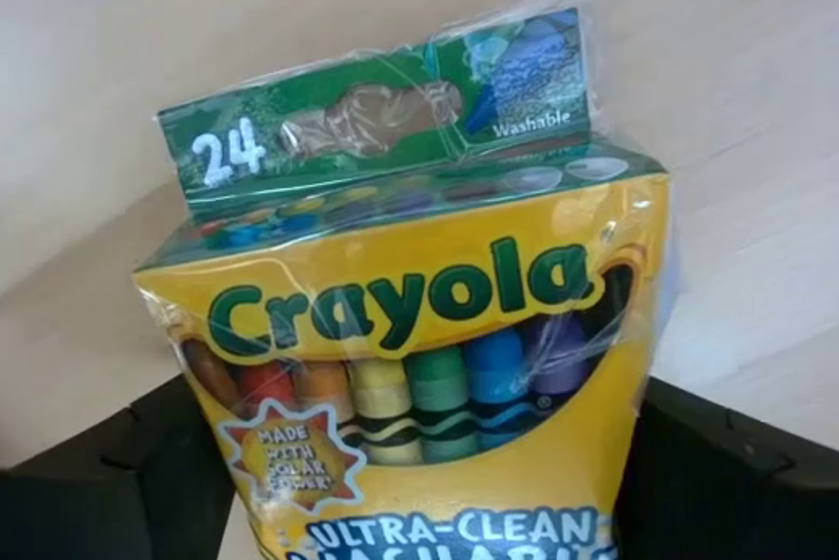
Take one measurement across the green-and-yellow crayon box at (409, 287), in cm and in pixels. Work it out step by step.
True size ~ 7.0 cm
Endpoints: (138, 287), (659, 287)
Apparent size = 659 - 138 = 521 px
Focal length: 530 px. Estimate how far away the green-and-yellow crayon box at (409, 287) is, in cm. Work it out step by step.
Depth = focal length * true size / apparent size = 530 * 7.0 / 521 = 7.1 cm
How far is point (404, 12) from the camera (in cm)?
8.9
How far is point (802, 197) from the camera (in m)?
0.10
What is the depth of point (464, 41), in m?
0.08
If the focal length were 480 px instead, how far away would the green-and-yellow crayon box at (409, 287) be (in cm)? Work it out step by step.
Depth = focal length * true size / apparent size = 480 * 7.0 / 521 = 6.4 cm
